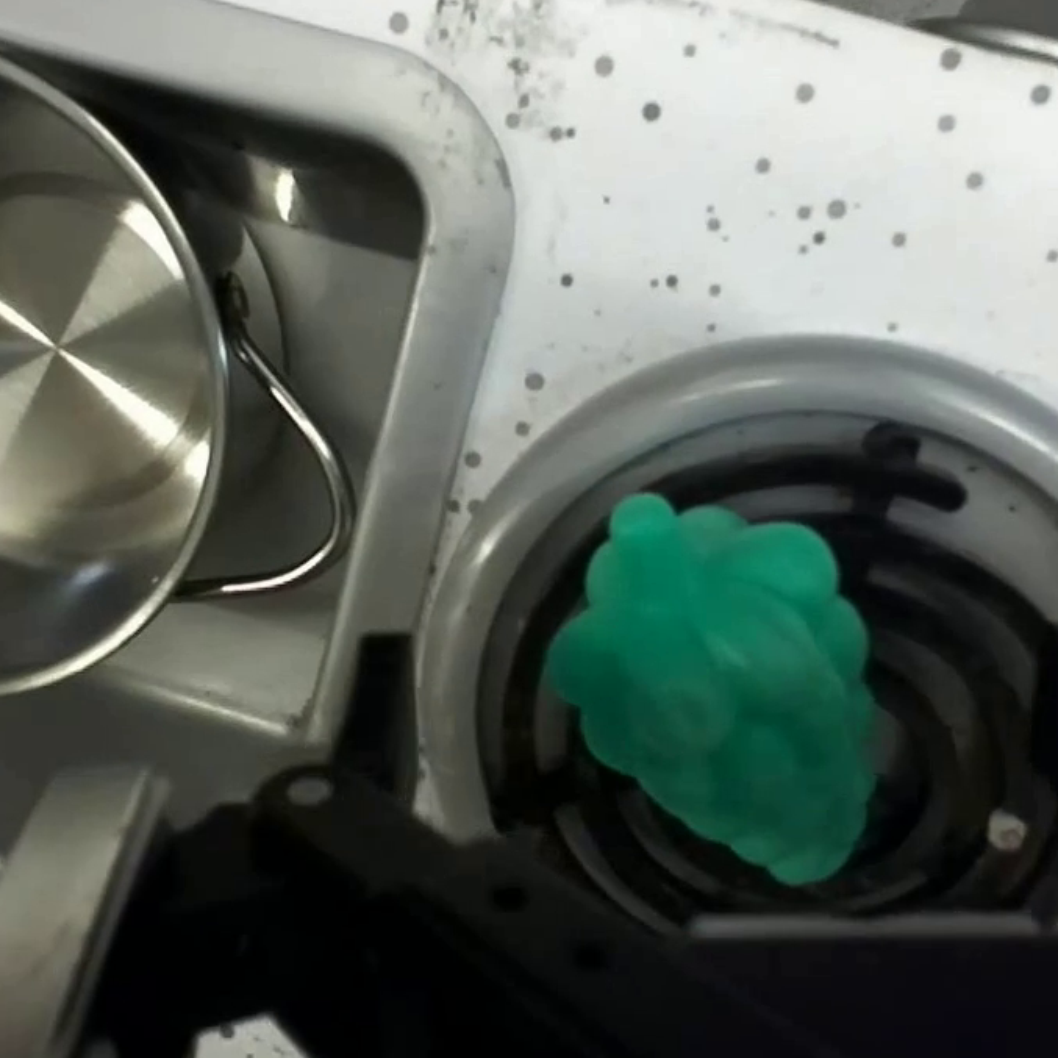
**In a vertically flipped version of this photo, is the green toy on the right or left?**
Right.

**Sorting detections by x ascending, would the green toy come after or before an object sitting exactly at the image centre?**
After.

